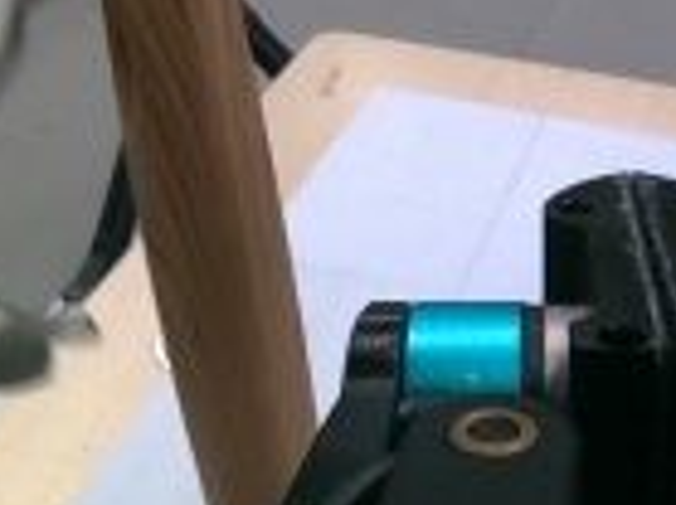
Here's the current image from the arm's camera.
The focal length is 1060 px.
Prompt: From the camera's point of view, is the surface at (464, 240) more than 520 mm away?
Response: Yes

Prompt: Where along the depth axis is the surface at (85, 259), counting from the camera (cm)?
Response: 165.1 cm

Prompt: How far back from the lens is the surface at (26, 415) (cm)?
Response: 59.7 cm

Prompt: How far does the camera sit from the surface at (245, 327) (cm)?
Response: 14.8 cm

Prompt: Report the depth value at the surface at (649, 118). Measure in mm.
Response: 746 mm

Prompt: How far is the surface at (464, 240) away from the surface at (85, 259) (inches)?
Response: 42.8 in

